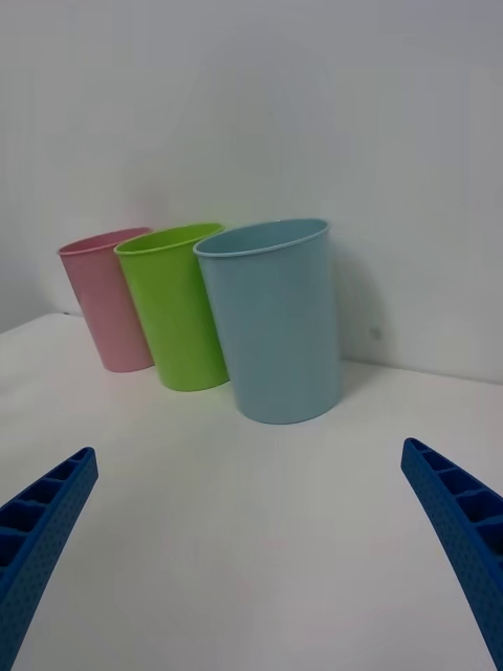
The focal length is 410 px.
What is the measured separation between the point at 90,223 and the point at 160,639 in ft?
2.602

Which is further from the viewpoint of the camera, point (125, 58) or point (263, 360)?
point (125, 58)

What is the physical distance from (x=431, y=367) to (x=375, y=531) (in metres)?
0.274

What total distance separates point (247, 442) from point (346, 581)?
20.3 cm

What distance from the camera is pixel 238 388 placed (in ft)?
1.747

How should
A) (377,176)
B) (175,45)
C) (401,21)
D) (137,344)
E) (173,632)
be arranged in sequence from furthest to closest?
(137,344) > (175,45) > (377,176) > (401,21) > (173,632)

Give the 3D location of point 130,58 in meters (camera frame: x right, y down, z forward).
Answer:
(-0.179, -0.430, 0.623)

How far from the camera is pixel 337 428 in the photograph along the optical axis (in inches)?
19.14

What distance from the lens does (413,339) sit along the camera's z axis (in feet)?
1.811

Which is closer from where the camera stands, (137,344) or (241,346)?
(241,346)

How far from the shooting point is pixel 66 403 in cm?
66.9

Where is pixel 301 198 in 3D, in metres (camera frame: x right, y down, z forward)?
(0.073, -0.191, 0.560)

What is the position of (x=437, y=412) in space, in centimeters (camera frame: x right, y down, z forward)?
(22.2, 8.6, 47.8)

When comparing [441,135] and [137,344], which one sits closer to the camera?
[441,135]

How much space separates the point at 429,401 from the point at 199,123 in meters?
0.500

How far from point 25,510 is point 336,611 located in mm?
277

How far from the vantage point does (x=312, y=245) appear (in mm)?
434

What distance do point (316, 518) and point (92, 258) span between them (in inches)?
19.47

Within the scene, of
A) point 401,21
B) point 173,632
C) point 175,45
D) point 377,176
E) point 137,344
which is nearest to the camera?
point 173,632

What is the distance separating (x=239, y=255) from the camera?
423 millimetres

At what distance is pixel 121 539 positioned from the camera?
0.395 metres

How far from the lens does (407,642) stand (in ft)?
0.894

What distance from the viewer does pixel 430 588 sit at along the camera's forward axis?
30.1cm
